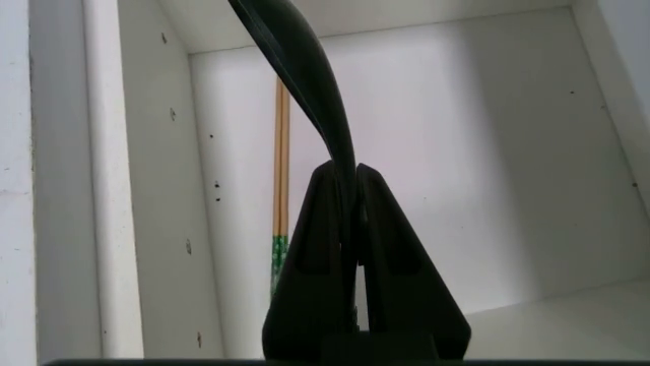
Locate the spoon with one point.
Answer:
[305, 81]

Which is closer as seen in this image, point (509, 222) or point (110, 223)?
point (110, 223)

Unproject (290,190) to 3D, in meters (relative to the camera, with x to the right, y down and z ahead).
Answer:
(-0.026, 0.005, 0.307)

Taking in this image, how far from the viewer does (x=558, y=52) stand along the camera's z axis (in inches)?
13.04

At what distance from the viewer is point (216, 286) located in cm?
29.3

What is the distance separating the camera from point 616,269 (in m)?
0.297

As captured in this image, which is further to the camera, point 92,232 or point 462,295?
point 462,295

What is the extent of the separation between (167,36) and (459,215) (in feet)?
0.975

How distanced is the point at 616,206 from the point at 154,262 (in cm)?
39.3

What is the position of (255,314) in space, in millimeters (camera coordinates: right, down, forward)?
(-55, 112, 288)

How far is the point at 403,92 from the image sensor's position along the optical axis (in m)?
0.327

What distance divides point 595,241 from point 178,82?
1.318ft

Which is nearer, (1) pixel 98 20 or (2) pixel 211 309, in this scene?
(1) pixel 98 20

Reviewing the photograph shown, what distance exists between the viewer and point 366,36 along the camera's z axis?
335mm

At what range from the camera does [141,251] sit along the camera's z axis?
0.171 m

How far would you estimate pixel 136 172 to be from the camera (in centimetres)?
18.0

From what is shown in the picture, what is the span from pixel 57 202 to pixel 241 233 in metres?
0.167

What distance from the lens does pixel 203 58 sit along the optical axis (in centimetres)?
32.6
